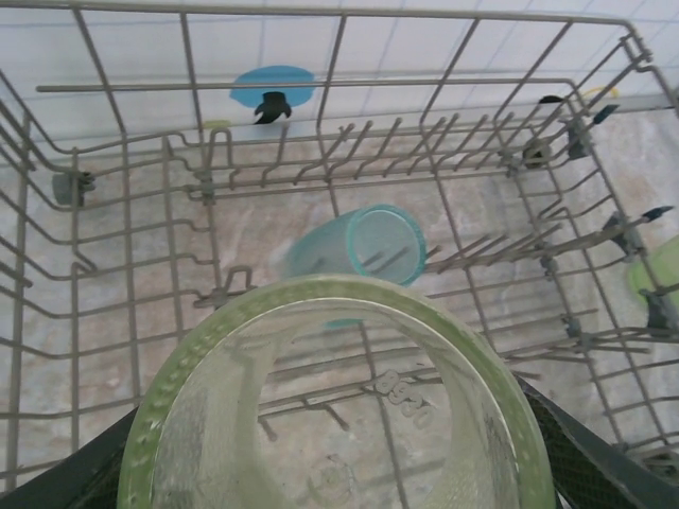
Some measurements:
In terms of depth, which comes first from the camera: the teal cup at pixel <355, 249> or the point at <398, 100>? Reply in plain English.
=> Of the teal cup at pixel <355, 249> and the point at <398, 100>, the shallower in depth is the teal cup at pixel <355, 249>.
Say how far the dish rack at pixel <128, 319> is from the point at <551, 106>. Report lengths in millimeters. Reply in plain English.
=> In the real scene, the dish rack at pixel <128, 319> and the point at <551, 106> are separated by 578 mm, point to point.
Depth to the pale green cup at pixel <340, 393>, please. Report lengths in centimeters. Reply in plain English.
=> Measured from the camera, the pale green cup at pixel <340, 393> is 34.9 cm away.
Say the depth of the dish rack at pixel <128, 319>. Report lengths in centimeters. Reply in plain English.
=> The z-distance from the camera to the dish rack at pixel <128, 319> is 33.9 cm.
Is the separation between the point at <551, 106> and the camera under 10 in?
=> no
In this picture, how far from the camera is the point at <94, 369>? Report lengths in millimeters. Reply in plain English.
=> From where the picture was taken, the point at <94, 369> is about 321 mm away.
